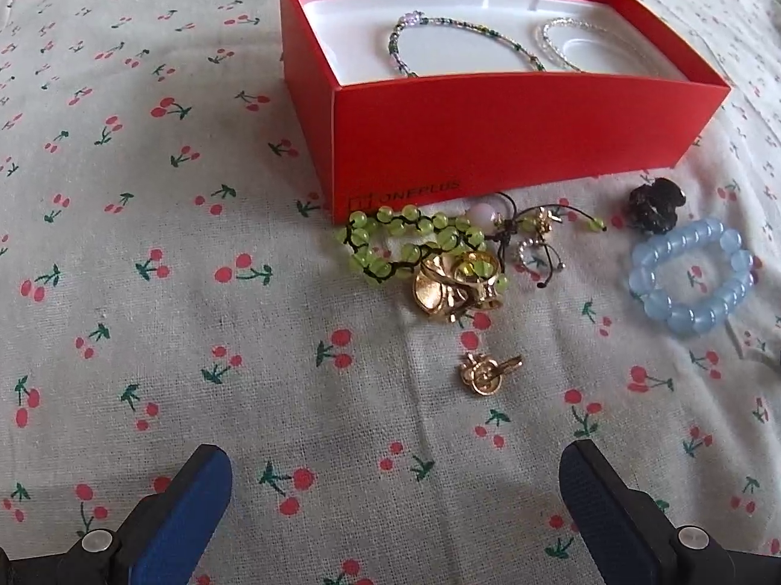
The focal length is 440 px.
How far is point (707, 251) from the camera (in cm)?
16.9
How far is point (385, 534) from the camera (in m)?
0.109
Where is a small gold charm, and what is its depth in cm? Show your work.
Pixel: (485, 372)
Opposite edges: (489, 395), (491, 357)
Size in the image = √((491 - 489)² + (395 - 357)²) = 38 px
True size ≈ 1.2 cm
Depth = focal length × true size / size in the image = 440 × 1.2 / 38 = 13.9 cm
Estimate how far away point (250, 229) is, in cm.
14.6
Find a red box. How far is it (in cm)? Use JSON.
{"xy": [518, 136], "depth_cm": 13.8}
